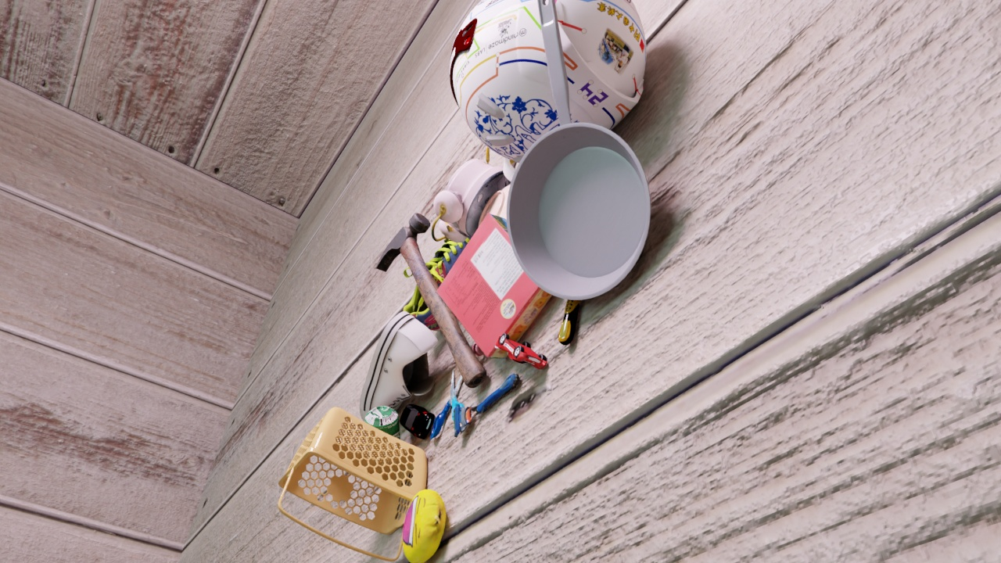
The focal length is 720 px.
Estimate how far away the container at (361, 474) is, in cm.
100.6
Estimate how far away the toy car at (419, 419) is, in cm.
111.2
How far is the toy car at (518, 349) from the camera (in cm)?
90.2
